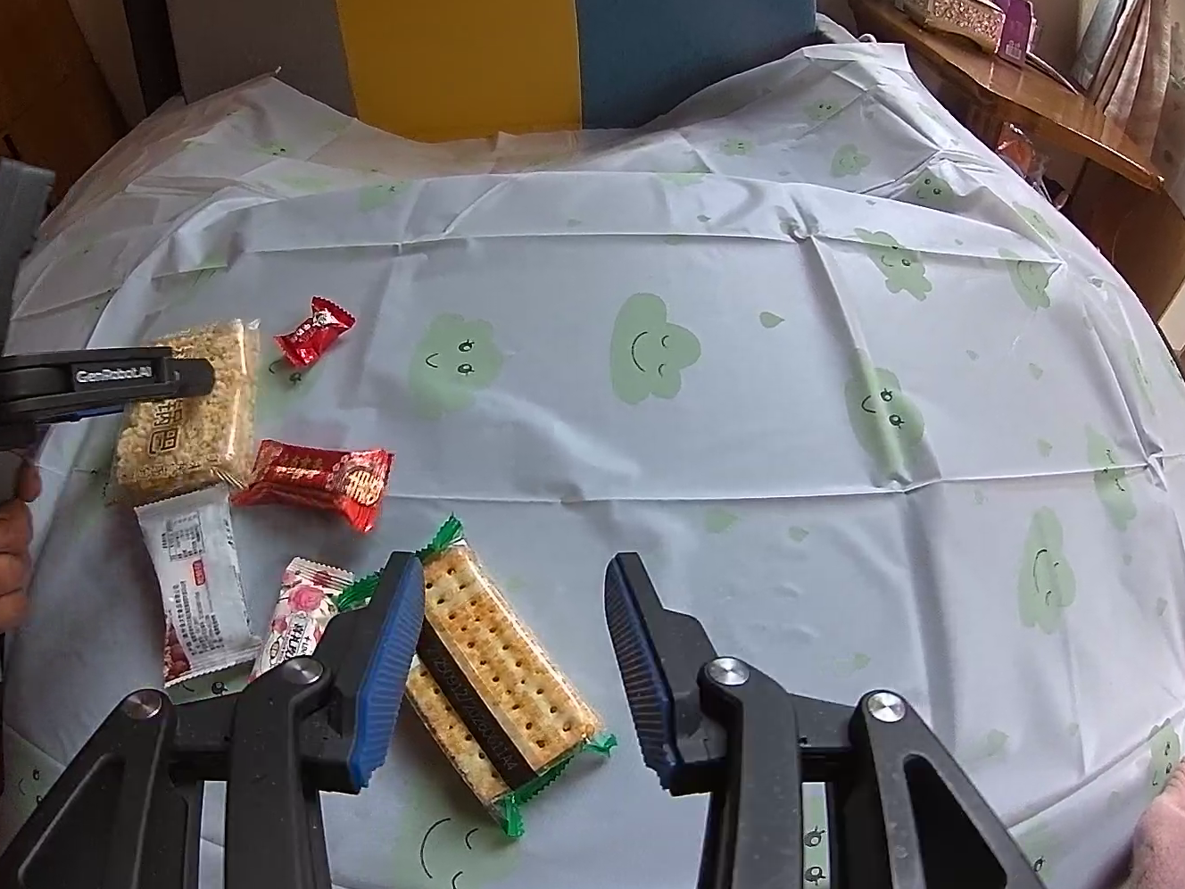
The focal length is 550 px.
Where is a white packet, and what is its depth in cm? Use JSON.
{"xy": [191, 527], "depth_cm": 21.6}
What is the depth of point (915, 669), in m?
0.155
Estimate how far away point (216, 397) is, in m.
0.247
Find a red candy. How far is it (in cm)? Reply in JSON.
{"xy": [329, 322], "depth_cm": 28.1}
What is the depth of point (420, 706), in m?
0.165
